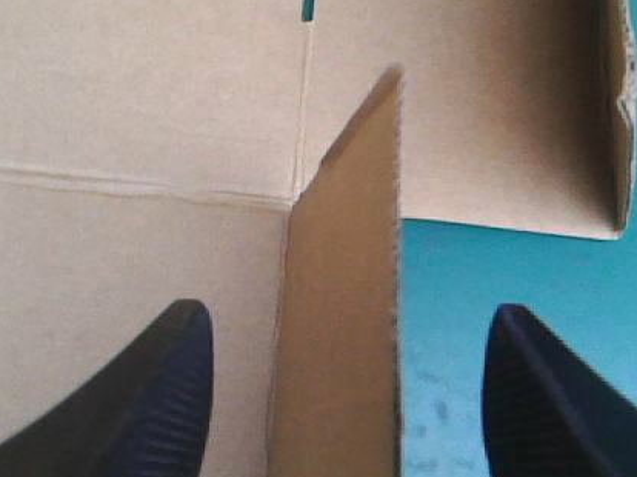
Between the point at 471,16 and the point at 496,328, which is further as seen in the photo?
the point at 471,16

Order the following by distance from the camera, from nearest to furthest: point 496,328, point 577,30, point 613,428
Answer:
point 613,428, point 496,328, point 577,30

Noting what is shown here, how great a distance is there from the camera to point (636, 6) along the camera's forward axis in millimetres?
254

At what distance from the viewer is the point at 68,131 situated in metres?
0.209

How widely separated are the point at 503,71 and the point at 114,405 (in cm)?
18.6

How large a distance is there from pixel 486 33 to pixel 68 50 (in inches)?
5.10

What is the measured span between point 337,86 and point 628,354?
117 millimetres

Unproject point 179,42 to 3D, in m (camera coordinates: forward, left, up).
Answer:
(0.220, 0.041, 0.057)

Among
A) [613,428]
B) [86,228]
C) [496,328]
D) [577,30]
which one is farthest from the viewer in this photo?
[577,30]

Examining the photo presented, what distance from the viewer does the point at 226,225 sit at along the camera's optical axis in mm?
212

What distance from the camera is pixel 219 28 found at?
0.732ft

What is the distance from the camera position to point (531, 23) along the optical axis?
9.67 inches

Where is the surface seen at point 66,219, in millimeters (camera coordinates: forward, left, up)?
(204, 66, 5)

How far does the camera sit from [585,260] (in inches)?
9.05

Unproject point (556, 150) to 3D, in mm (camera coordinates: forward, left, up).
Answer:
(235, -75, 28)

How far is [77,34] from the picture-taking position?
0.216 m

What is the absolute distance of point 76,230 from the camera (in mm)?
204

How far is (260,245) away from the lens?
0.697 feet

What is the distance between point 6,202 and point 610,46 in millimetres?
190

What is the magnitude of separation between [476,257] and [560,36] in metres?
0.084

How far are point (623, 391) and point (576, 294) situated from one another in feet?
0.098

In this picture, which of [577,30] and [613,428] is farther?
[577,30]

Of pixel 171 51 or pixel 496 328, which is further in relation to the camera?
pixel 171 51
